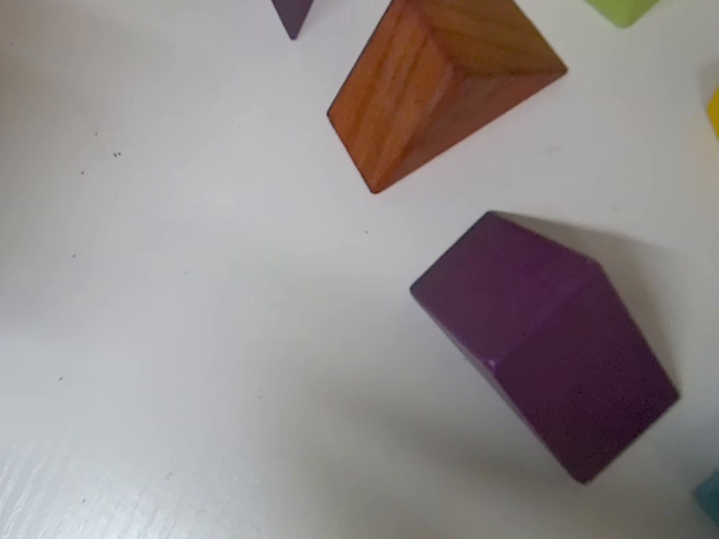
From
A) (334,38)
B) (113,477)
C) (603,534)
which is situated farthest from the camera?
(334,38)

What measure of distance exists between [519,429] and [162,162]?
0.410 ft

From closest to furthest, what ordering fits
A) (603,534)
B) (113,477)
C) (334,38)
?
(603,534) < (113,477) < (334,38)

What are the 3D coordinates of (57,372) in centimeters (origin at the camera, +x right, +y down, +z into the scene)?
(-9.2, 2.9, 17.8)

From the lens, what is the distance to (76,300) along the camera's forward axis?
183mm

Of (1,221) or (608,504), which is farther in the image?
(1,221)

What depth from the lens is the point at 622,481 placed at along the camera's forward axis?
0.148m

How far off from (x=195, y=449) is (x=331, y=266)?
60 millimetres

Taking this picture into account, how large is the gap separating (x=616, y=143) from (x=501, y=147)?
0.090ft

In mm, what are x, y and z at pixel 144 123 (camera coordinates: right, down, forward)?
(-71, -44, 195)

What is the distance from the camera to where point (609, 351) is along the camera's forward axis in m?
0.137

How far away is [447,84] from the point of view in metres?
0.148

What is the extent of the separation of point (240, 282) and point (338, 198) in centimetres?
3.6

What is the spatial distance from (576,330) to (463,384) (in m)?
0.035

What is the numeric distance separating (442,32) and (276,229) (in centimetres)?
6.6

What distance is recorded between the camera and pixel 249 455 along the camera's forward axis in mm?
163

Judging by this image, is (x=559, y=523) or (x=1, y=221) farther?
(x=1, y=221)

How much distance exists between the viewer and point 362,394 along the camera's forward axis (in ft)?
0.533

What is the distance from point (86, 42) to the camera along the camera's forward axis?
0.208 metres

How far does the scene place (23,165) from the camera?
200 millimetres

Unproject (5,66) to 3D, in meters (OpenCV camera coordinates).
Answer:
(-0.130, -0.070, 0.212)

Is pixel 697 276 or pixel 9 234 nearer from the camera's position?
pixel 697 276

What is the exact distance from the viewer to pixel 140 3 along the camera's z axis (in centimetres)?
20.9
